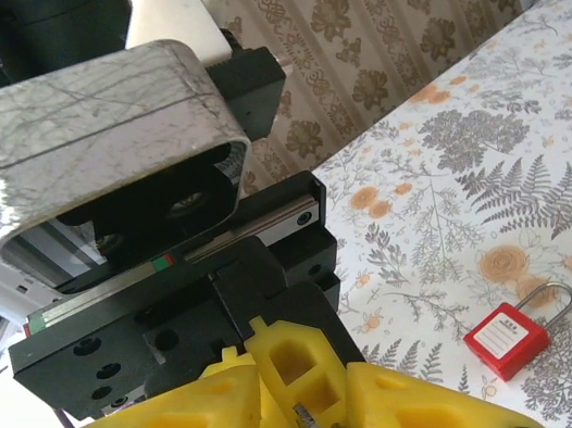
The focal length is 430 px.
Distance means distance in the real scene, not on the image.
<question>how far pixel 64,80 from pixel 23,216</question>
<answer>2.3 centimetres</answer>
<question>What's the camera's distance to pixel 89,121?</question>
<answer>6.9 centimetres</answer>
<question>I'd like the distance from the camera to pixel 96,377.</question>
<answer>12.0 centimetres</answer>
